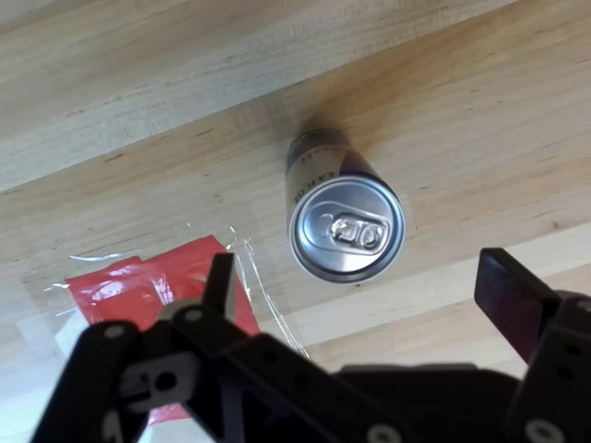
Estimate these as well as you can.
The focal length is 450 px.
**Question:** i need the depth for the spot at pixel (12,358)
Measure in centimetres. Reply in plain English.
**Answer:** From the lens, the spot at pixel (12,358) is about 37.0 centimetres away.

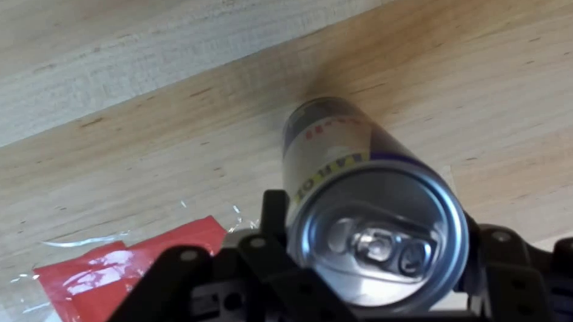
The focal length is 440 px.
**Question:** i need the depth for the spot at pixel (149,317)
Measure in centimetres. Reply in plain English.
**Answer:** From the lens, the spot at pixel (149,317) is about 9.3 centimetres away.

